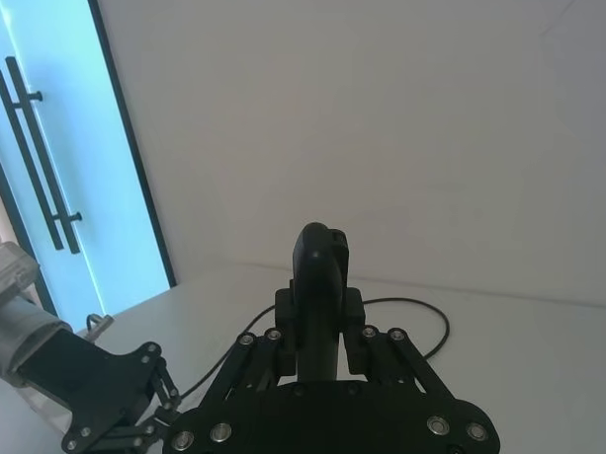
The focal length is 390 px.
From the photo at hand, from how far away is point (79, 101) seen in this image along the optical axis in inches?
50.41

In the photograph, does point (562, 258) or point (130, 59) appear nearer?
point (562, 258)

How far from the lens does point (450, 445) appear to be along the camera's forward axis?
3.74 inches

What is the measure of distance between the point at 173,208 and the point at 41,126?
35.83 inches

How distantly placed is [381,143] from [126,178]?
0.93m

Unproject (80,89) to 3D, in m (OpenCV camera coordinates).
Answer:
(-0.726, -0.451, 1.253)

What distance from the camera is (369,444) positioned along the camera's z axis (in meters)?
0.10

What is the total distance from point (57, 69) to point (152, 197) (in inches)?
25.04

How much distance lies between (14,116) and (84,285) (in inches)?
29.98

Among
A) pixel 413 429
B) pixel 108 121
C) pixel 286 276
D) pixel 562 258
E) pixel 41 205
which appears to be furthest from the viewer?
pixel 41 205

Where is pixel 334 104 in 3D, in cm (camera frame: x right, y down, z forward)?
(5.3, -20.5, 64.6)

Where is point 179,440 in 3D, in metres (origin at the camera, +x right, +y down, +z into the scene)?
(-0.031, 0.053, 0.096)

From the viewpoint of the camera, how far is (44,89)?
140.1 cm

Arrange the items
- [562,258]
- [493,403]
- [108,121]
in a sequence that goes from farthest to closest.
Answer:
[108,121]
[562,258]
[493,403]

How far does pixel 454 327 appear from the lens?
505 mm

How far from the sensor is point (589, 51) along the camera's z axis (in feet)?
1.41

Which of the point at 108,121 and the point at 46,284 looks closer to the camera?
the point at 108,121

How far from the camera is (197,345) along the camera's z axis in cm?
58.1

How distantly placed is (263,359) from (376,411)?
0.05 metres

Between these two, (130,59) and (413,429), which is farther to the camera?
(130,59)

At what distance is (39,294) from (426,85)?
7.373ft

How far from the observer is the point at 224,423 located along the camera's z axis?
10.1 centimetres

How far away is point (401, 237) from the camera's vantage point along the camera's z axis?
64.9 cm
